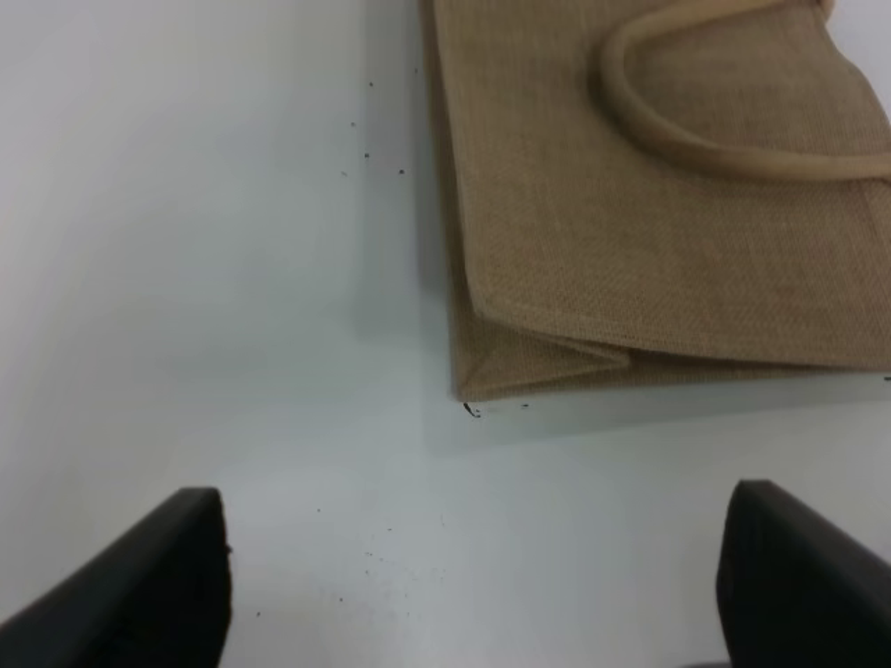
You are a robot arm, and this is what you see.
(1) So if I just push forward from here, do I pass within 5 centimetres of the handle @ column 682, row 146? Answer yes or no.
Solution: no
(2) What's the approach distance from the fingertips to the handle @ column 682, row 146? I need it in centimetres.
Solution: 30.2 centimetres
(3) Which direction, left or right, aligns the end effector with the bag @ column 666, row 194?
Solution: right
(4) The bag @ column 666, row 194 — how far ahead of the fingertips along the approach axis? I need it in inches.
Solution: 11.2 inches
